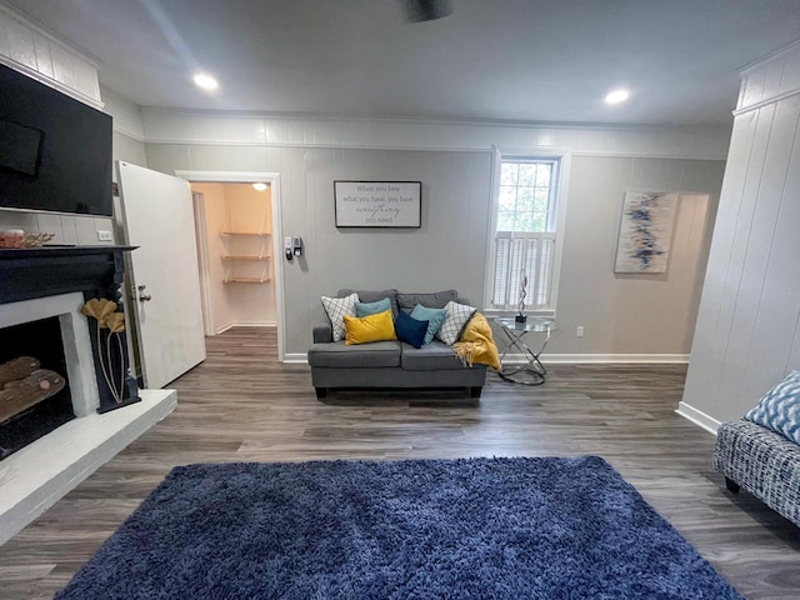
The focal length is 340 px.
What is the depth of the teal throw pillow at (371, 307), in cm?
334.0
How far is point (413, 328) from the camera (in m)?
3.08
